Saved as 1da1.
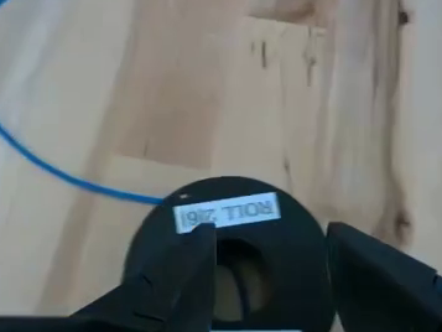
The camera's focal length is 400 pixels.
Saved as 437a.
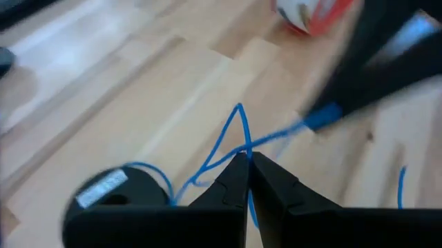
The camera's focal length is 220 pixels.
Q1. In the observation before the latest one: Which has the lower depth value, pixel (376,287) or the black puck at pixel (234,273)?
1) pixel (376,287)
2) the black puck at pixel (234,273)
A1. 1

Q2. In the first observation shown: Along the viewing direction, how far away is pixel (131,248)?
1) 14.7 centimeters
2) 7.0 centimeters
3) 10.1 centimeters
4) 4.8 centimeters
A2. 1

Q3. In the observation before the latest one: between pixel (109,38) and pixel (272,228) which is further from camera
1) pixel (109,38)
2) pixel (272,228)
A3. 1

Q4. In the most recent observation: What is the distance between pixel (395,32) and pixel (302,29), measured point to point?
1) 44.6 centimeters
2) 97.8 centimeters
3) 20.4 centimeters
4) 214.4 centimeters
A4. 3

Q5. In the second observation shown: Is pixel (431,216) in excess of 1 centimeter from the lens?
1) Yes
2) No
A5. 1

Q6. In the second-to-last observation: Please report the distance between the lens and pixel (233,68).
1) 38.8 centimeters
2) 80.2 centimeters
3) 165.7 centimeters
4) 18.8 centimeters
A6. 4

